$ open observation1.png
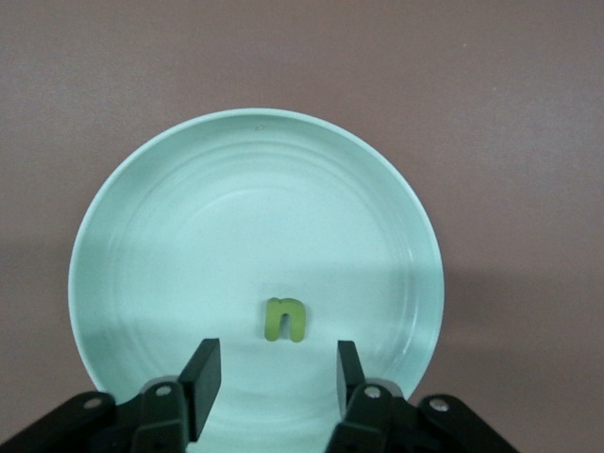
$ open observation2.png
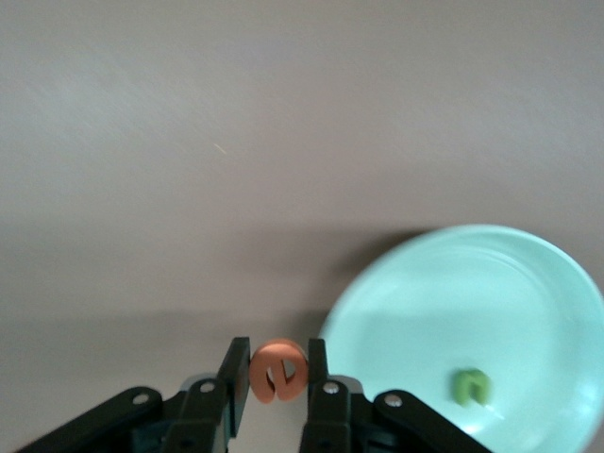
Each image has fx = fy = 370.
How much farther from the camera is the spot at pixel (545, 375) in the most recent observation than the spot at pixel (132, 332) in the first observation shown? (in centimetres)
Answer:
4.2 centimeters
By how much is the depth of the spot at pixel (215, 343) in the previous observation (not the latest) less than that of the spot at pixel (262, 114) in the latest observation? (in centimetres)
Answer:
6.5 centimeters
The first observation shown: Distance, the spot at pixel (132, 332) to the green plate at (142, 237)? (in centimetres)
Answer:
~5.5 centimeters
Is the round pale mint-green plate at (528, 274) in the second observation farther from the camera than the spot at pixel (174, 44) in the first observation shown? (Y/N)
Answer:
Y
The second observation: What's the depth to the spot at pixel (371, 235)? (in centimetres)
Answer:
~23.4 centimeters
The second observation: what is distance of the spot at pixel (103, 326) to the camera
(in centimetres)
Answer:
~22.7 centimeters
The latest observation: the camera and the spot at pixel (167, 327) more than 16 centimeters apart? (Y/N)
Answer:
Y
